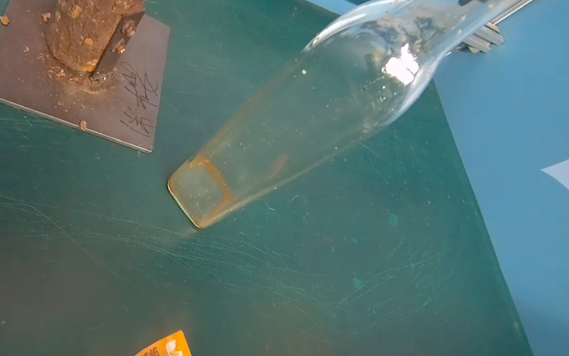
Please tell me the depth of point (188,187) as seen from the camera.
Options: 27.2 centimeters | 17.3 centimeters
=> 27.2 centimeters
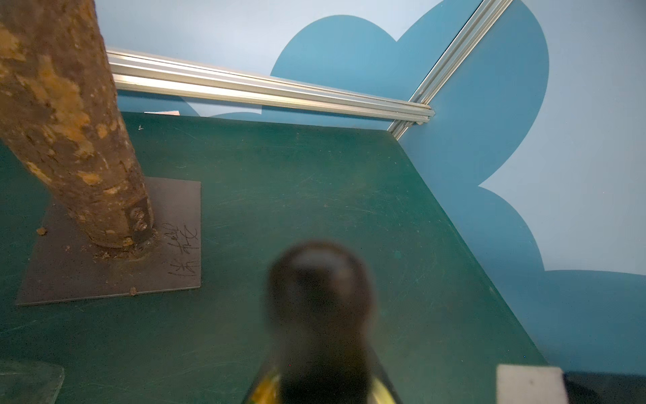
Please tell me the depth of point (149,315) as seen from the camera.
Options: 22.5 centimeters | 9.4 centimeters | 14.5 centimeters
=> 22.5 centimeters
